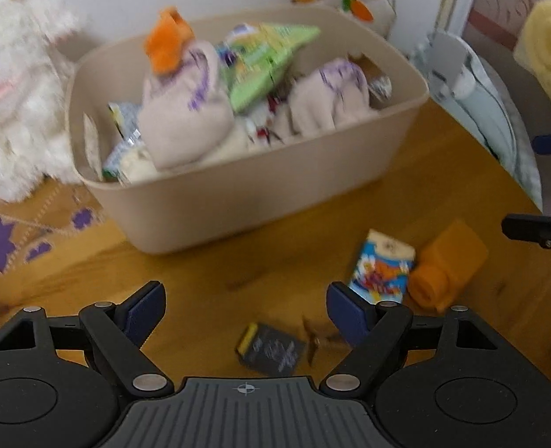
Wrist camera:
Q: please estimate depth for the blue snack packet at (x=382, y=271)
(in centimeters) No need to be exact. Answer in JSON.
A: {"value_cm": 28}
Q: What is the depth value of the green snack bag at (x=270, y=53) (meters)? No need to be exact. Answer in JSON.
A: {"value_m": 0.27}
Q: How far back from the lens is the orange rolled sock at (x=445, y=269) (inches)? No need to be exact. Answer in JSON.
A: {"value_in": 10}
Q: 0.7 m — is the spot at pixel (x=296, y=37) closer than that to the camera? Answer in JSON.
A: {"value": true}
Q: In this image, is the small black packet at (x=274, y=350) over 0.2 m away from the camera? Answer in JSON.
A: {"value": true}
